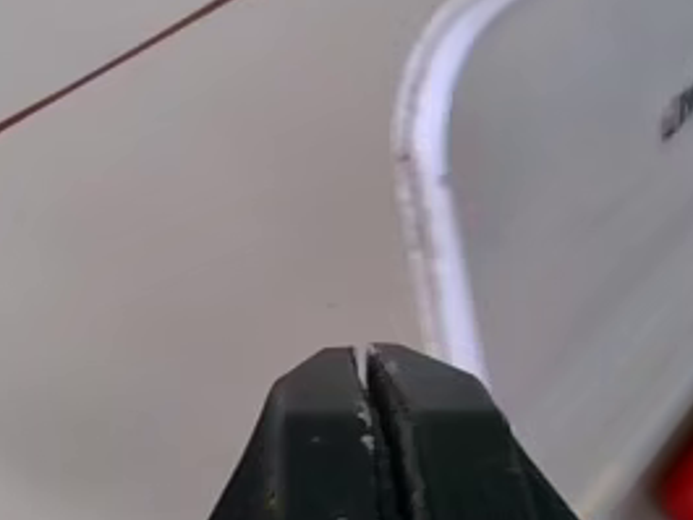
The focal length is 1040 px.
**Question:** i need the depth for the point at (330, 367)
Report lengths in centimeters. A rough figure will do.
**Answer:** 9 cm or so.

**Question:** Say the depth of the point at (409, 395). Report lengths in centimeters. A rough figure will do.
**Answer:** Roughly 8 cm.

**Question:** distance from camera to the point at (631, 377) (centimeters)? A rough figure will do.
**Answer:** 20 cm or so.

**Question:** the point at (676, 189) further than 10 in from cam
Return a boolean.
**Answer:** false

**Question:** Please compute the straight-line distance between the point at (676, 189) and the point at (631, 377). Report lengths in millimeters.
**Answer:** Roughly 37 mm.

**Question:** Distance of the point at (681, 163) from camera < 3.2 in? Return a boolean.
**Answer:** false

